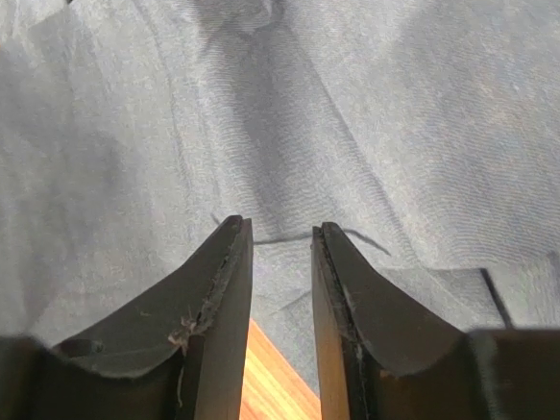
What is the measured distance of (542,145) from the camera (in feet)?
0.56

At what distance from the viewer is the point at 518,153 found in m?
0.17

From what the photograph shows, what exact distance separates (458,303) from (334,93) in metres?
0.08

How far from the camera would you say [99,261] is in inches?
11.68

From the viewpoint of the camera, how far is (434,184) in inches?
7.55

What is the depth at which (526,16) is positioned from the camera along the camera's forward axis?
0.16 meters

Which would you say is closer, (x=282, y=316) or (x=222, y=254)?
(x=222, y=254)

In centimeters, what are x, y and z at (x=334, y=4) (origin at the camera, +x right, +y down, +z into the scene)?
(1.8, -6.7, 19.8)

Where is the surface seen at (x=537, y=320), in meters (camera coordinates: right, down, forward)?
(0.083, 0.035, 0.202)

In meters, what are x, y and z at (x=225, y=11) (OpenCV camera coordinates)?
(-0.019, -0.068, 0.208)

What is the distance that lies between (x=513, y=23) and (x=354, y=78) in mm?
55

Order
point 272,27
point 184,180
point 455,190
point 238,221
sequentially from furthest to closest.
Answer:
point 184,180 > point 272,27 > point 455,190 > point 238,221

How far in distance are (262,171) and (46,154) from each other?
0.391 feet

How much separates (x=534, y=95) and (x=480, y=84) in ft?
0.05

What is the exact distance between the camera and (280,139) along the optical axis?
0.727 ft

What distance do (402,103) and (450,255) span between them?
50 mm

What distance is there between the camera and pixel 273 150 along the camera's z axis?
223mm

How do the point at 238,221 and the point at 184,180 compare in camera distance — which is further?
the point at 184,180

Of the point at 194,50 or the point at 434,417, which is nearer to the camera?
the point at 434,417

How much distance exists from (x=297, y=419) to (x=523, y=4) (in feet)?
0.73

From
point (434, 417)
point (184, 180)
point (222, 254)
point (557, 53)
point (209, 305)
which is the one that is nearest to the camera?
point (434, 417)

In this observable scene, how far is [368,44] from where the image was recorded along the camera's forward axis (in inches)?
7.67

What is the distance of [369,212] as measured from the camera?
0.22 m
